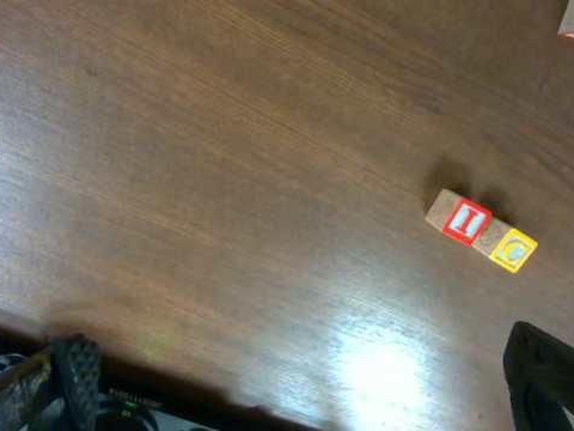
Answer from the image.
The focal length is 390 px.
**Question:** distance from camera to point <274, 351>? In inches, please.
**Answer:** approximately 13.8 in

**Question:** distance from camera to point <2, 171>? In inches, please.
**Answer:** approximately 11.1 in

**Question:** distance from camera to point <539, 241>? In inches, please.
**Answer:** approximately 13.4 in

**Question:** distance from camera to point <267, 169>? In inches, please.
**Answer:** approximately 11.7 in

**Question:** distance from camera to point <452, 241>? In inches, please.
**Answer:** approximately 13.0 in

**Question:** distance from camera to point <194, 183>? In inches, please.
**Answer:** approximately 11.7 in

